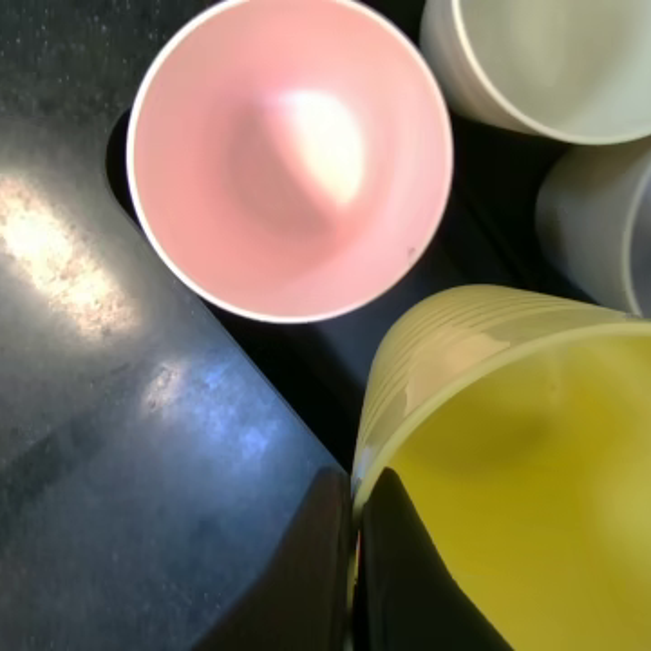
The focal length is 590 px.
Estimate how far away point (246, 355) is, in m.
0.237
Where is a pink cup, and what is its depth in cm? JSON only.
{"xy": [290, 141], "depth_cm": 20.5}
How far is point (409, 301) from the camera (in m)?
0.234
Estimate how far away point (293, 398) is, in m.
0.242
